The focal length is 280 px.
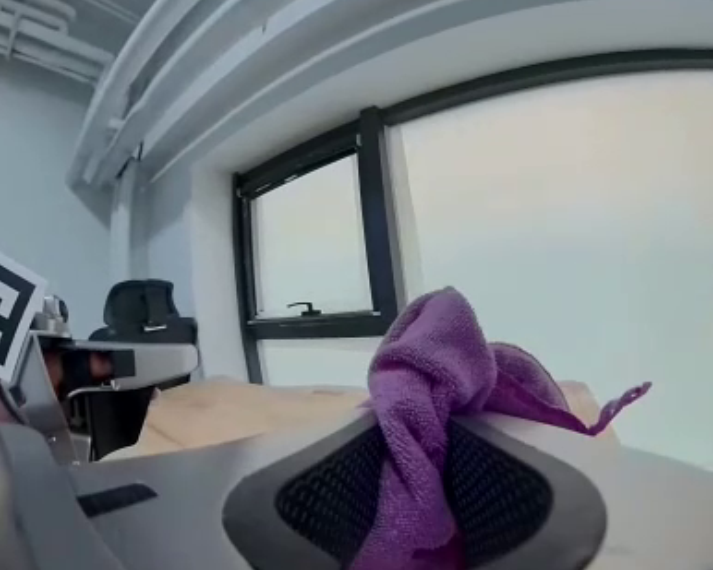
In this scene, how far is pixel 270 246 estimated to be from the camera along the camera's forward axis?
5.035 feet

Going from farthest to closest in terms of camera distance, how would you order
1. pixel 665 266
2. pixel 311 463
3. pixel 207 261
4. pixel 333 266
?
1. pixel 207 261
2. pixel 333 266
3. pixel 665 266
4. pixel 311 463

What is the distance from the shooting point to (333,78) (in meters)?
0.864

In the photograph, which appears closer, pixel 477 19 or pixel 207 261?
pixel 477 19

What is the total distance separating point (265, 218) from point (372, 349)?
3.087 ft

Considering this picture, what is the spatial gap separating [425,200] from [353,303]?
1.778 ft

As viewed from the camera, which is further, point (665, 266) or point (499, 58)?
point (499, 58)

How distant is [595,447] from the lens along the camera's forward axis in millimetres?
53

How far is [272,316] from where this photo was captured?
152.7 cm

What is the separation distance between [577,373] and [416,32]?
126.4 centimetres

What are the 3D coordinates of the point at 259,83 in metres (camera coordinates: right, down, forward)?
(-0.463, -0.860, 1.072)

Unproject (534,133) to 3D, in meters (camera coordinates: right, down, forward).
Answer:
(0.616, -0.554, 0.783)

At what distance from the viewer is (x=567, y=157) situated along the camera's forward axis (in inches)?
28.48

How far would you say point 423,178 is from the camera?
3.412 ft

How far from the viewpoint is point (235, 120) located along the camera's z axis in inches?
46.20

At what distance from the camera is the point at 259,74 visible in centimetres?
101.9

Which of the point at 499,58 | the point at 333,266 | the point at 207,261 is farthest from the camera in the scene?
the point at 207,261

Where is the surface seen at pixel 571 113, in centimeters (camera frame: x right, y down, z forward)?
(73.4, -62.5, 69.6)

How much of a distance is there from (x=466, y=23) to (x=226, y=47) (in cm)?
86.6

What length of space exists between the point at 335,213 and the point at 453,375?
1250mm

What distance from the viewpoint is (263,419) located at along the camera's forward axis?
2.235 feet

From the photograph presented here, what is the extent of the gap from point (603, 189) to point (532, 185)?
24.8 cm
